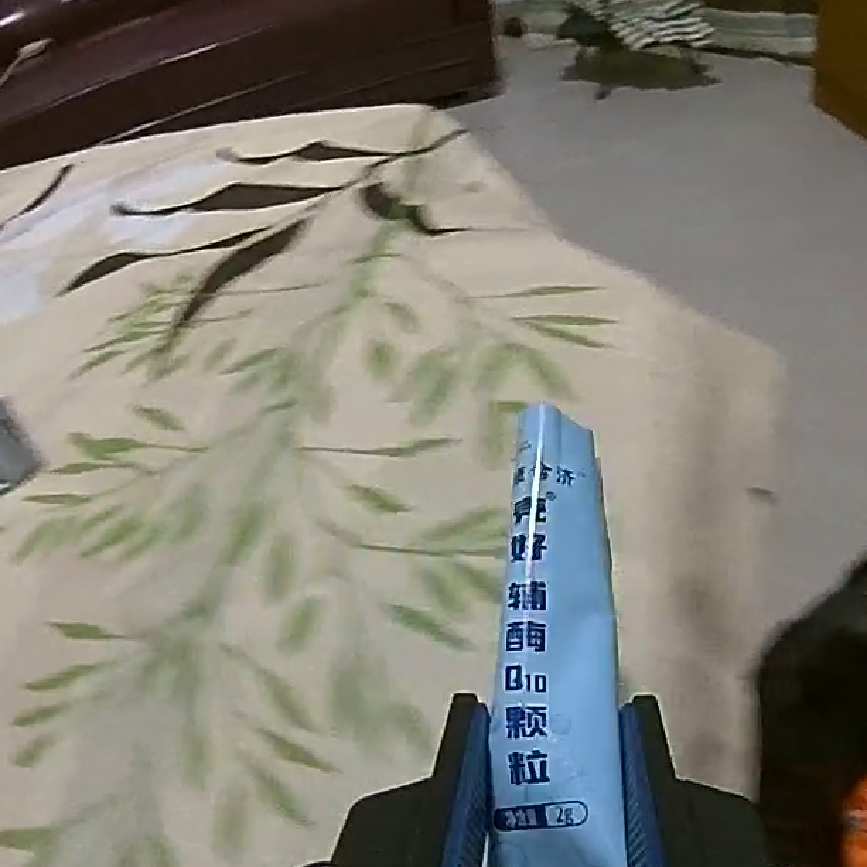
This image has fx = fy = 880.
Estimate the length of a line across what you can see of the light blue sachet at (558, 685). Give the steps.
Actual size ≈ 1.7 cm
Opposite edges: (495, 681), (616, 690)
Size in pixels = √((616 - 495)² + (690 - 681)²) = 121 px
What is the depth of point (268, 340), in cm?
26.4
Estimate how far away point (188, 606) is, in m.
0.190
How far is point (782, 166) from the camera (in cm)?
169.5
